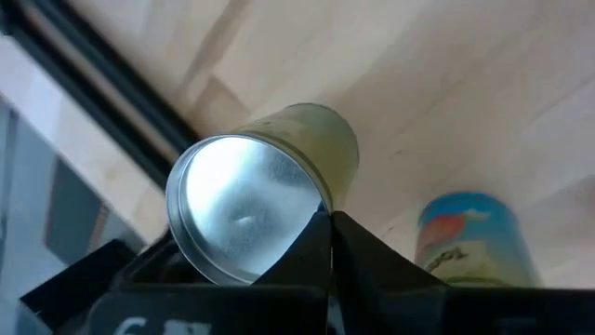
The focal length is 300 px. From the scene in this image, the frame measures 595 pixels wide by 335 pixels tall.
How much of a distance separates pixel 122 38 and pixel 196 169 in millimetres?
236

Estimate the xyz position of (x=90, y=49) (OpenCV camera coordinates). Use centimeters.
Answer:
(-20.6, -11.9, 29.3)

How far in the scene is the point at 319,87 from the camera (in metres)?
0.230

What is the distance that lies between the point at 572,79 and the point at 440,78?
0.069 metres

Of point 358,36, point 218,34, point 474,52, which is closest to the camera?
point 474,52

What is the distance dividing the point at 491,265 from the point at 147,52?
31.7cm

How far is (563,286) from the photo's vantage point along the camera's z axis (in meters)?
0.215

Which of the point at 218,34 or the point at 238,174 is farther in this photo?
the point at 218,34

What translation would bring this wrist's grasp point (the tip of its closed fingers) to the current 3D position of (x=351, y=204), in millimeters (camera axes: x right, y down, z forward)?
(34, 10, 148)

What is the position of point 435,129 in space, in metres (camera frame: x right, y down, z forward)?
(0.094, -0.028, 0.209)

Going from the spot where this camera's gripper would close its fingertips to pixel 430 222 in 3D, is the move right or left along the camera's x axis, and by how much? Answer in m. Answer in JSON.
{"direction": "right", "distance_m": 0.082}

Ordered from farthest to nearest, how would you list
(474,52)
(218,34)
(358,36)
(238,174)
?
1. (218,34)
2. (358,36)
3. (474,52)
4. (238,174)

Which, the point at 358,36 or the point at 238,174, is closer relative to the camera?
the point at 238,174

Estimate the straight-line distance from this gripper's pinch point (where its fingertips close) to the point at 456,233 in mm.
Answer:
114

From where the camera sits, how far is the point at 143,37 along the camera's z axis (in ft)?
0.909

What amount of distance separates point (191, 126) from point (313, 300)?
28.8 cm

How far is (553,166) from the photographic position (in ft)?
0.622

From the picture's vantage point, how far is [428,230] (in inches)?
8.21

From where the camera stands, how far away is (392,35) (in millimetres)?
197

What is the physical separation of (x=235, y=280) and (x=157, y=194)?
0.254m

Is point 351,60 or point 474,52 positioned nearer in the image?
point 474,52

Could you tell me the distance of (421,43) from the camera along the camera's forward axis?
0.192 meters

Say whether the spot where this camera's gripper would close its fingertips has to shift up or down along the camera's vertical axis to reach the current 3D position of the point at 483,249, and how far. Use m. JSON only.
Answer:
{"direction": "down", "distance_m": 0.024}

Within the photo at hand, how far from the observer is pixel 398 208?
0.242 m

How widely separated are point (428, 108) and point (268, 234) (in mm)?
144

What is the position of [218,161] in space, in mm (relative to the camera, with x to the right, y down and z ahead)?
(-35, -4, 129)

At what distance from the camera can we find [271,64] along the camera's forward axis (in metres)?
0.238
